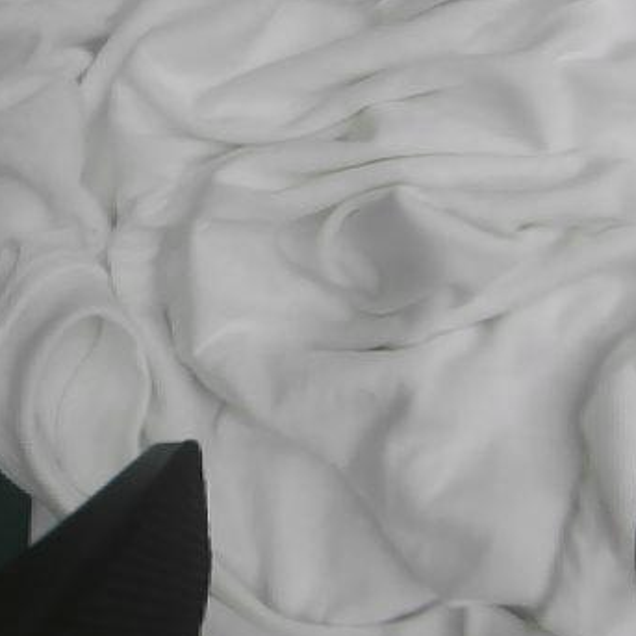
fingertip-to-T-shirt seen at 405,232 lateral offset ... 0.1 centimetres to the left.
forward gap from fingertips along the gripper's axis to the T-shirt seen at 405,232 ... 16.2 centimetres.
